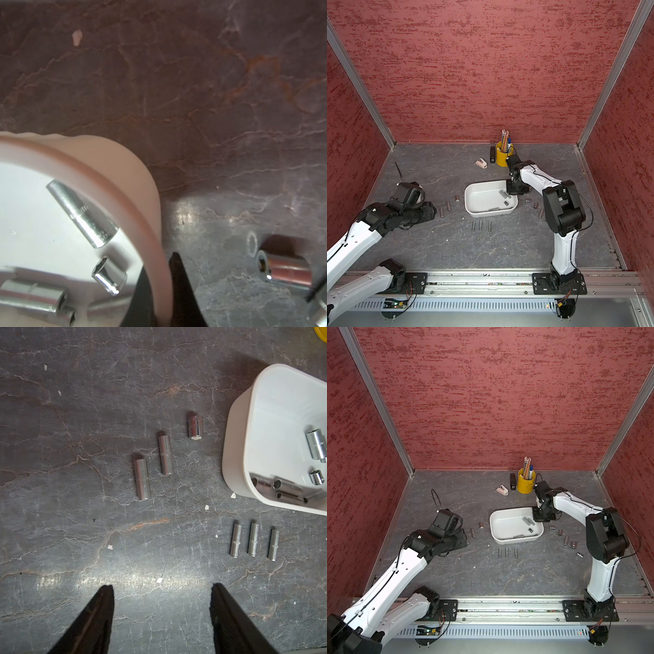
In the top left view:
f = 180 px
For the fingers to point straight at the long socket at (84, 216), how much horizontal and vertical travel is needed? Round it. Tell me briefly.
Just 0.05 m to the left and 0.01 m up.
Find the gripper-frame vertical offset from the pointing axis to the short socket at (109, 279). Round it. Tell me briefly.
That's 0.04 m down, gripper frame.
What's the remaining forward stroke to the long socket at (84, 216)? Round it. Tell me briefly.
Roughly 0.02 m.
Depth to the short socket at (109, 279), please. Round it. Tell me briefly.
0.13 m or so.
Does reaching the short socket at (109, 279) mean moving the hand left or right? Tell me briefly.
From what I can see, left.
